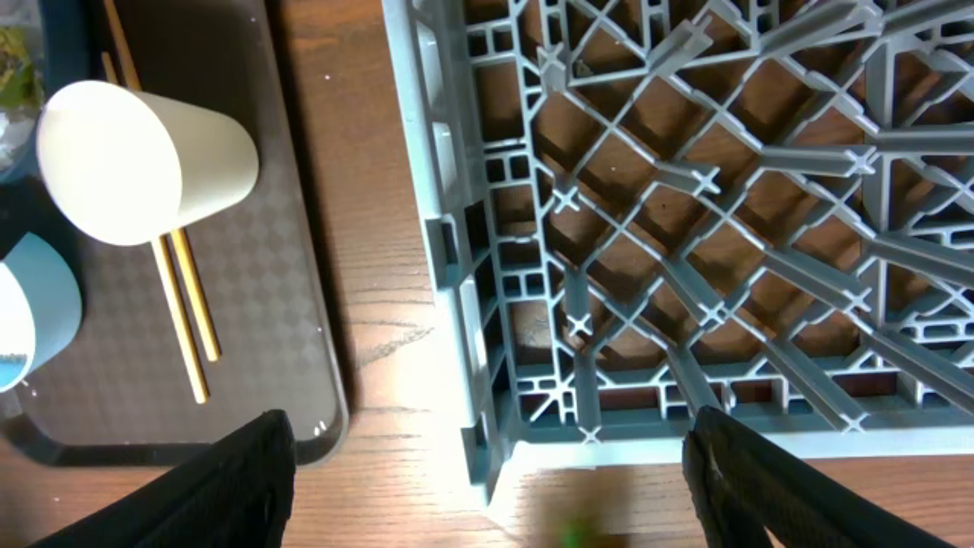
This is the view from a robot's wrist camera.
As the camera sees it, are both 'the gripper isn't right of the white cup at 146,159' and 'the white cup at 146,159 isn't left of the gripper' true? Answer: no
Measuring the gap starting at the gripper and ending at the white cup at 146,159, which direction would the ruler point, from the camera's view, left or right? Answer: left
